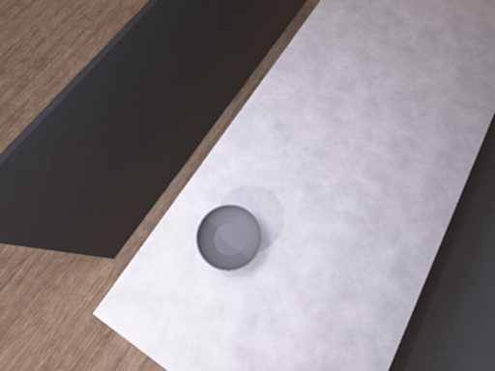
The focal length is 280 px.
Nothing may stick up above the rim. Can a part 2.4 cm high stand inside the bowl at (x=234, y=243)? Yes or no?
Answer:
Yes
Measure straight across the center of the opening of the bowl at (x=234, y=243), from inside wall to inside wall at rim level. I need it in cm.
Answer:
About 15.2 cm
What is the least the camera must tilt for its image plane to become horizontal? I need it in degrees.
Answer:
About 18 deg
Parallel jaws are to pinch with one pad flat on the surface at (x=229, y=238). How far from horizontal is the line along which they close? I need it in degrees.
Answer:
About 90 deg
